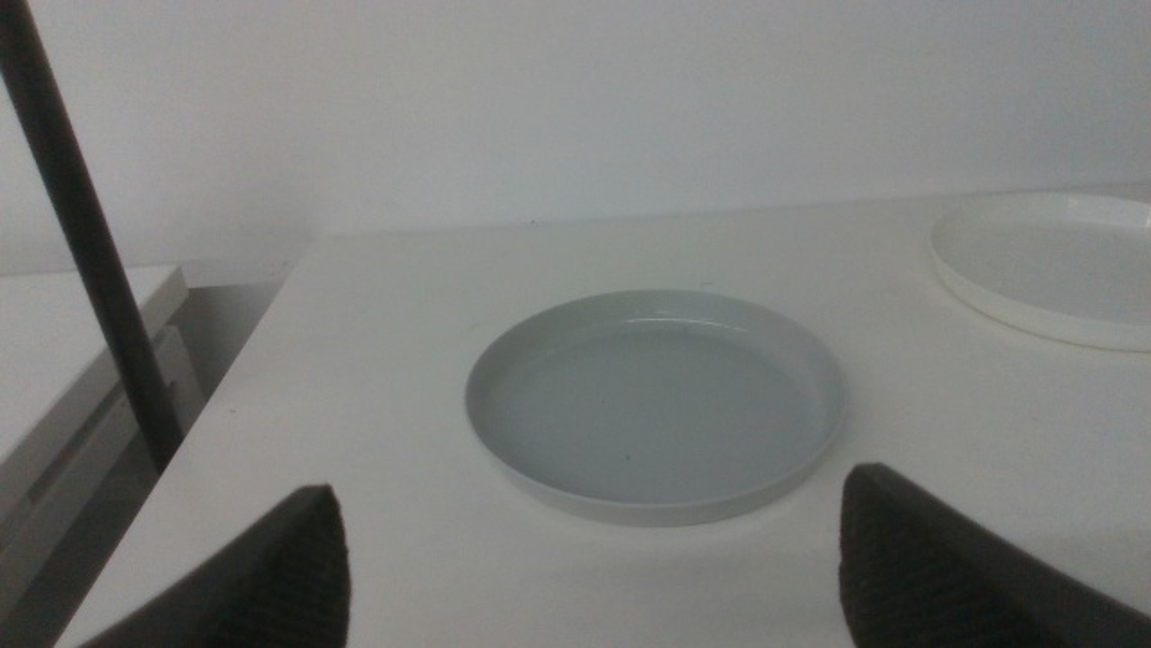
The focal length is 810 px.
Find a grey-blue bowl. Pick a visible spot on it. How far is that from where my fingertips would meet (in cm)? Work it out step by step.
Where the fingertips would meet: at (610, 524), depth ≈ 11.9 cm
Grey-blue bowl: at (657, 405), depth ≈ 40.7 cm
Ahead = object depth − fingertip depth = 40.7 − 11.9 = 28.8 cm
Right of the fingertips ≈ 3.3 cm
Down from the fingertips ≈ 1.0 cm
Total distance = √(ahead² + right² + down²) = √(28.8² + 3.3² + 1.0²) = 29.0 cm
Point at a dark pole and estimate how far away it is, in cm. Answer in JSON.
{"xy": [90, 233], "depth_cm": 39.9}
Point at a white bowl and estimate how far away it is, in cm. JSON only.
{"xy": [1061, 267], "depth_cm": 50.6}
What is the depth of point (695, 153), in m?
0.598
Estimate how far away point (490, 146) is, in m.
0.596
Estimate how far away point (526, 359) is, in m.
0.449
